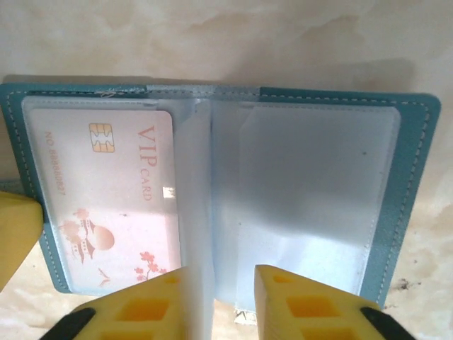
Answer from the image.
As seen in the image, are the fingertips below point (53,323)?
no
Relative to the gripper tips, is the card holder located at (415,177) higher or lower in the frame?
higher
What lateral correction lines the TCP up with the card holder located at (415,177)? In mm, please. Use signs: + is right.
+77
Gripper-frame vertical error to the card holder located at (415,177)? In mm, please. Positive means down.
-21
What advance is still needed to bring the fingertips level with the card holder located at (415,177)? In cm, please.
3.3
